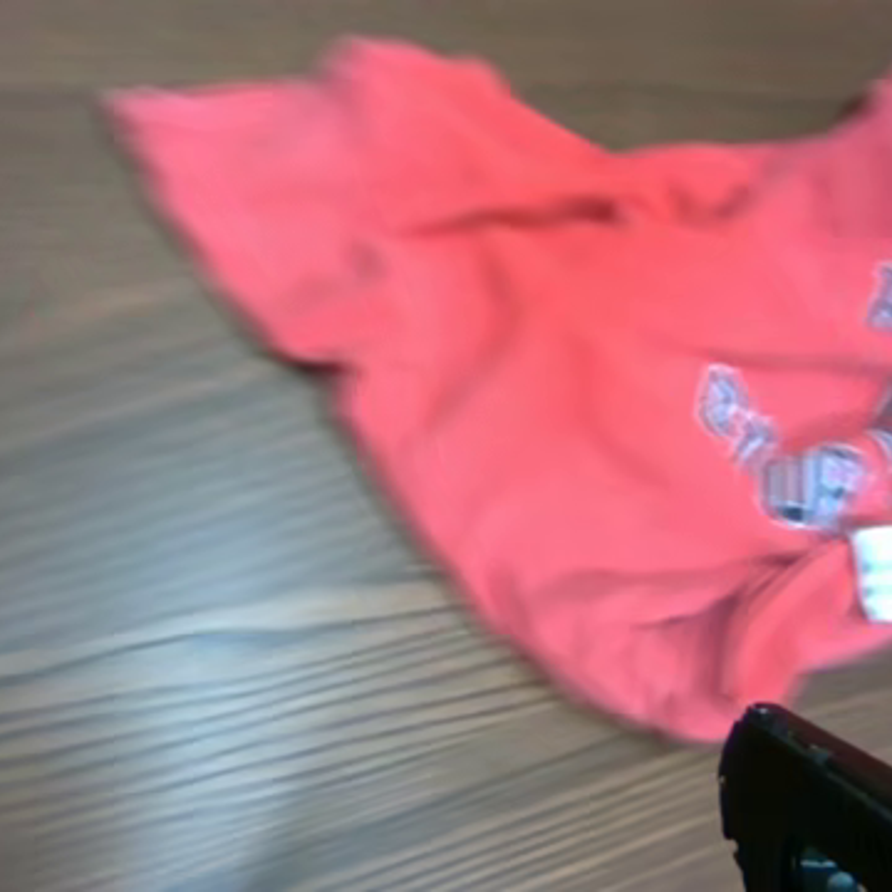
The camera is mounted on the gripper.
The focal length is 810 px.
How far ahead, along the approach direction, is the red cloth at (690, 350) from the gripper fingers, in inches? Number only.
10.6

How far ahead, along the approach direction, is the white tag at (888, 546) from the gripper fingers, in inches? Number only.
7.4

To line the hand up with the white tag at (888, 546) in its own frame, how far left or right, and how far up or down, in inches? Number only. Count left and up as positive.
[-8.1, -3.8]

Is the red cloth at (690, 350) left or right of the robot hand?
right

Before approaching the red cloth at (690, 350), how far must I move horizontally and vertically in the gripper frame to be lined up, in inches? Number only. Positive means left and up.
[-5.9, -1.8]

